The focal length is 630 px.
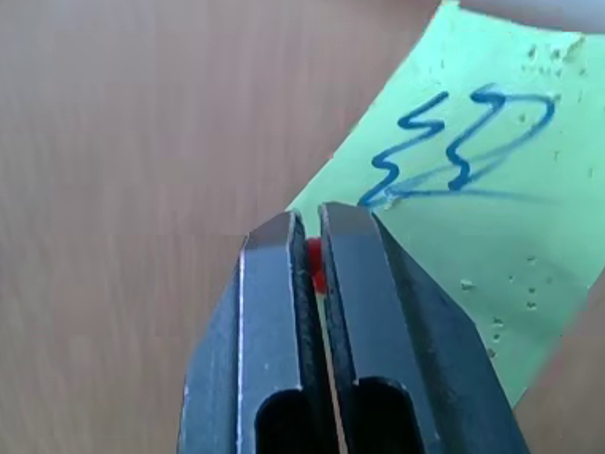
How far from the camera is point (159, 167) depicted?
0.192 m

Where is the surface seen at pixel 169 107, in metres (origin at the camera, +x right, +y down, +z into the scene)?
(-0.044, -0.040, 0.204)

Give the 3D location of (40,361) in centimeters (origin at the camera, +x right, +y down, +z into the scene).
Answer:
(-7.2, 3.7, 16.6)

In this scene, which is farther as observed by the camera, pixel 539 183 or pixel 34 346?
pixel 34 346

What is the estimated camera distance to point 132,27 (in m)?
0.226

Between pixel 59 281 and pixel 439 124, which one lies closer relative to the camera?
pixel 439 124

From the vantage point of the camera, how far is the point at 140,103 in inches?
8.13

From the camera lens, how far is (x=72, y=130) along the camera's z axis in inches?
8.10

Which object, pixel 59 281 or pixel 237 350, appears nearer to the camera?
pixel 237 350

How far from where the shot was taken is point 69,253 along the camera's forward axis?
0.182 meters

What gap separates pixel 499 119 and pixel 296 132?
0.216 ft

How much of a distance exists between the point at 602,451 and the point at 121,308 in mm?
120

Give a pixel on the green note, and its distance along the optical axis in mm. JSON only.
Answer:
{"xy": [542, 164], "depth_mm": 134}

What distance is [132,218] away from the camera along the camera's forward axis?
0.185m

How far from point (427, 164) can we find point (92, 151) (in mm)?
112

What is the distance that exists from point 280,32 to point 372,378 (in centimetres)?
16.8

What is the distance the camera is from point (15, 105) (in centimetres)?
21.7

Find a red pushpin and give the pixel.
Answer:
(315,257)

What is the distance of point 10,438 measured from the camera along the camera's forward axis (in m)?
0.157
